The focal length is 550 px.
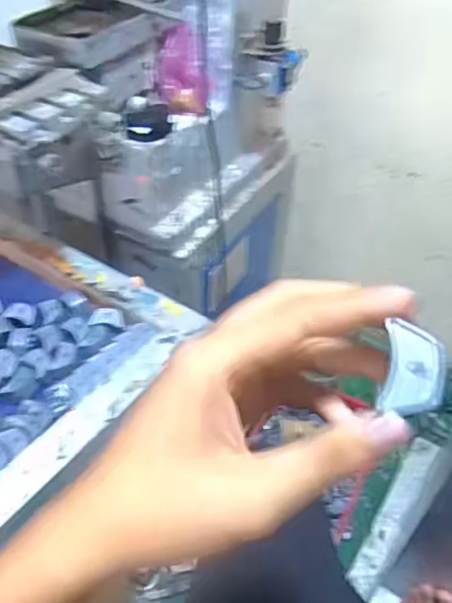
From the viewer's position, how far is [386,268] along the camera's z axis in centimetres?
133.7

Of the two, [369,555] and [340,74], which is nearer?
[369,555]

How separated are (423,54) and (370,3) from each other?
133 mm

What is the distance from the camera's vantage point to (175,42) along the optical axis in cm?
71.5

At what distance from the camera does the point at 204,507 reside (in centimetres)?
20.0

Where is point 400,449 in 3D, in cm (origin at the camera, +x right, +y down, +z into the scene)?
(37.8, 32.3, 120.0)

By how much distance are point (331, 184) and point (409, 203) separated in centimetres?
17.5

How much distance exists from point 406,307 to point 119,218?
0.584 m

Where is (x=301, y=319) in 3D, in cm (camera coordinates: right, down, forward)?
(2.9, 0.7, 21.4)

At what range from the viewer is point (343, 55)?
1.138m

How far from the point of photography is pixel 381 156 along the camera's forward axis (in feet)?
4.055

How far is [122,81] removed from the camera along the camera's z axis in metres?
0.679

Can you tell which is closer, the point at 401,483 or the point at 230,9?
the point at 230,9

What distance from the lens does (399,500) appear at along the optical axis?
3.568ft

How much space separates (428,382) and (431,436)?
1.052 m

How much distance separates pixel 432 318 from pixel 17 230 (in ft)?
3.140

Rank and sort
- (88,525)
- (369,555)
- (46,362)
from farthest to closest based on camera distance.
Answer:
(369,555) → (46,362) → (88,525)

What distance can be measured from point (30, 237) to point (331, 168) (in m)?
0.780

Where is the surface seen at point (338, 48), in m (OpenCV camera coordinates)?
(0.217, -0.487, 1.132)

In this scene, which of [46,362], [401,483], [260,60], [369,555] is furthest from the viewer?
[401,483]

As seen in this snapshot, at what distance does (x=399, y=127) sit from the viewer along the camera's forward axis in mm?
1190

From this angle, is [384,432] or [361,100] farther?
[361,100]

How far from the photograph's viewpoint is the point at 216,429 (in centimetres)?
20.7
